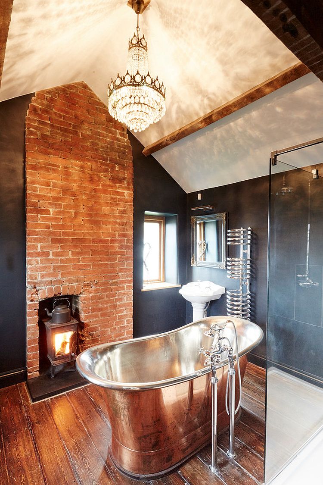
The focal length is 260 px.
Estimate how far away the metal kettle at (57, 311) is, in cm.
281.1
